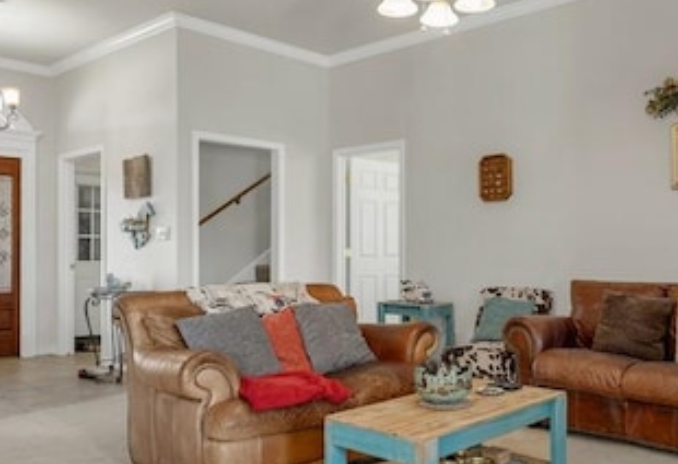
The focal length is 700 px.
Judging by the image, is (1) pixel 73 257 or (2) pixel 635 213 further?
(1) pixel 73 257

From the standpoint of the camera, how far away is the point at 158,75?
619cm

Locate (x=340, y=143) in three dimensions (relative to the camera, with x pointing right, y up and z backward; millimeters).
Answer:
(40, 842, -6882)

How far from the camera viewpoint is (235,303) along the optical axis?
12.6 ft

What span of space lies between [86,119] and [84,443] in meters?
3.91

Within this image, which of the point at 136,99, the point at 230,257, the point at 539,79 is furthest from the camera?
the point at 230,257

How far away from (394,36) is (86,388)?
12.8 ft

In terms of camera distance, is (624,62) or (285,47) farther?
(285,47)

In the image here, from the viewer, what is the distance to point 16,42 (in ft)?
22.7

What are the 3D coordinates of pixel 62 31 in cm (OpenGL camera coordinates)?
(-232, 170, -652)

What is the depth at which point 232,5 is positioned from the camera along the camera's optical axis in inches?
224

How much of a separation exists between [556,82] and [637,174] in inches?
38.5

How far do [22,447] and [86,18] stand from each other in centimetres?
355

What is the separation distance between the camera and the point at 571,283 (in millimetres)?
4720

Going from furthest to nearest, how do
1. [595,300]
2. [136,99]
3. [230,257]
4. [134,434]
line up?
[230,257] → [136,99] → [595,300] → [134,434]

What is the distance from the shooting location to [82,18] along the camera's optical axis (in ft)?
20.1

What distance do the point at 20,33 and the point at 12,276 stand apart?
7.98ft

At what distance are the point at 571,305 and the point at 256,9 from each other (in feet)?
11.0

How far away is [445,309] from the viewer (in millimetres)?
5802

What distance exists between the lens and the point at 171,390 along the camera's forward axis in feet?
10.3

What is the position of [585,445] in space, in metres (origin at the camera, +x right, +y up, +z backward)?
(1.38, -1.20, -3.74)

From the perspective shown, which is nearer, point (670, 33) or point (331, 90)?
point (670, 33)

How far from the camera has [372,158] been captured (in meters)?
7.05
